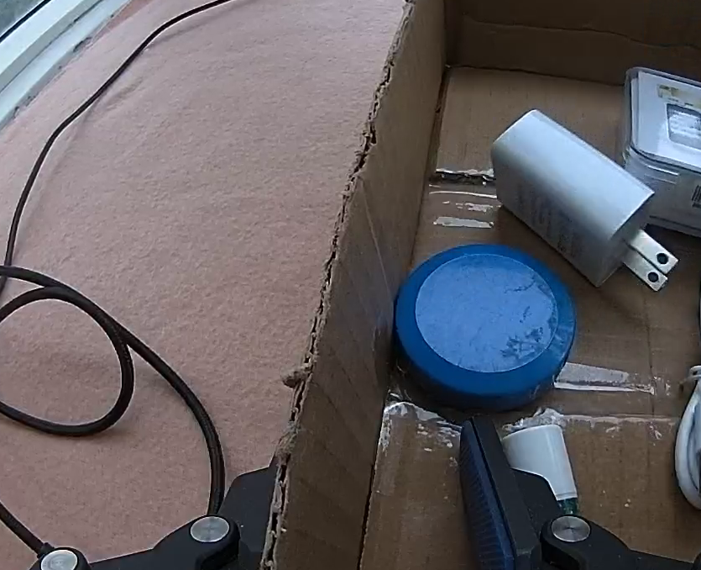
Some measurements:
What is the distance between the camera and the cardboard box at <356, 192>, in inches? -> 4.1
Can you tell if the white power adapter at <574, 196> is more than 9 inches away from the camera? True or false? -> false
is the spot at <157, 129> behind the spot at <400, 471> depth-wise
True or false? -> true
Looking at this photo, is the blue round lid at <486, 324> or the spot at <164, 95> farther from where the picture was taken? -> spot at <164, 95>
